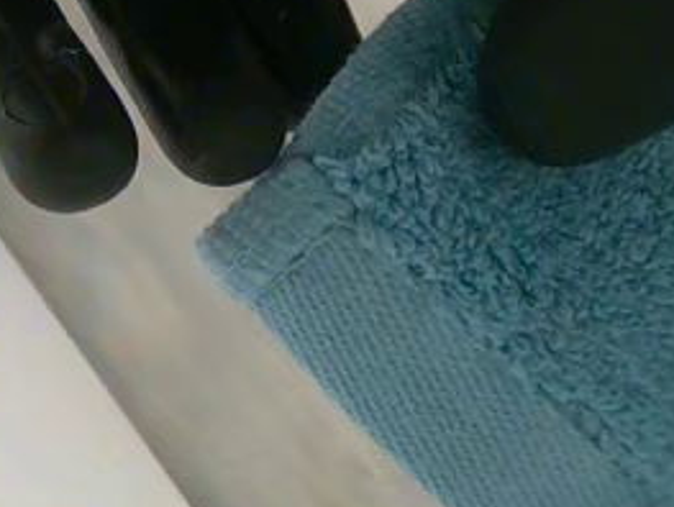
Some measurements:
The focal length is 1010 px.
Q1. The spot at pixel (55, 393) or the spot at pixel (98, 229), which one's closer?
A1. the spot at pixel (55, 393)

Q2. The spot at pixel (60, 316) or the spot at pixel (3, 336), which one's closer?
A2. the spot at pixel (3, 336)

Q3. The spot at pixel (124, 393) or the spot at pixel (55, 464), which one's closer?
A3. the spot at pixel (55, 464)

Q4. Estimate, in the real 3D scene, the distance from the spot at pixel (3, 336) to the spot at pixel (211, 321). No need to be exact.
A4. 140 millimetres

